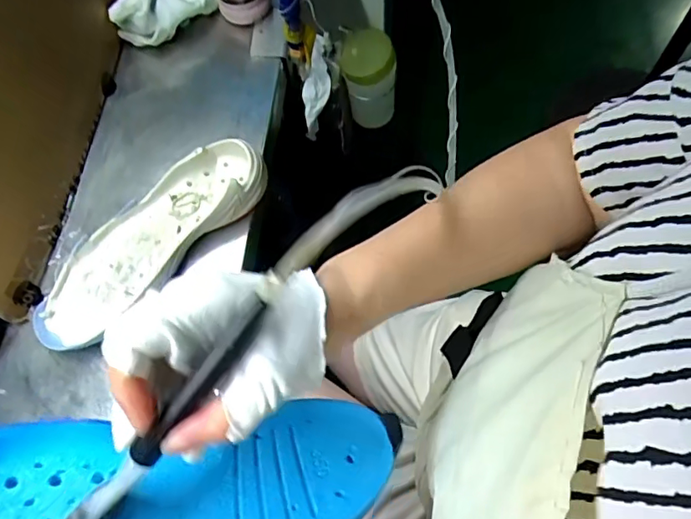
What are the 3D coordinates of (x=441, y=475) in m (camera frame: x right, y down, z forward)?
(0.051, 0.114, 0.287)

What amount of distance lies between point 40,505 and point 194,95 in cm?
53.2

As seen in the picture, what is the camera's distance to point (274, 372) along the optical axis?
0.252 m

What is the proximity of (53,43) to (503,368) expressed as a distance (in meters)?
0.603

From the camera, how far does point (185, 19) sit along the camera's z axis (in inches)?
27.85

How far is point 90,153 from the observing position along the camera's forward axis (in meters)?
0.658

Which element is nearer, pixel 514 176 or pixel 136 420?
pixel 136 420

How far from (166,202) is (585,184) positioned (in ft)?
1.438

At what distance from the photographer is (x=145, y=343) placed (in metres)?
0.238

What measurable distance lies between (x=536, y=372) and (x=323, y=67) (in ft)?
1.998

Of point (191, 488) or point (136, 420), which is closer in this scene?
point (136, 420)

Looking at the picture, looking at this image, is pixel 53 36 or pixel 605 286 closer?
pixel 605 286

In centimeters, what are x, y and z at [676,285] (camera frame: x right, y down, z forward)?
(12.8, 1.0, 21.1)

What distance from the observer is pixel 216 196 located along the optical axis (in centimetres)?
59.6

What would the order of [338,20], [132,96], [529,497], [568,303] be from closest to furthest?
[529,497], [568,303], [132,96], [338,20]

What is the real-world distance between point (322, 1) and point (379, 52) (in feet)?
1.376

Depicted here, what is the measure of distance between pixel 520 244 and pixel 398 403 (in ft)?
1.237

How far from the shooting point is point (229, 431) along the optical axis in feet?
0.801

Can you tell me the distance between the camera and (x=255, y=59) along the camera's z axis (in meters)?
0.705

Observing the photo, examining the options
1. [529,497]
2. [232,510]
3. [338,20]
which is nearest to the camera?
[529,497]

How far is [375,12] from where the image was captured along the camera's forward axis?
114.5 cm

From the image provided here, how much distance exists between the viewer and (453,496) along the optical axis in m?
0.266

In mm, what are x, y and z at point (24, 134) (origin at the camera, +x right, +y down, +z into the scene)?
(-334, -130, 567)
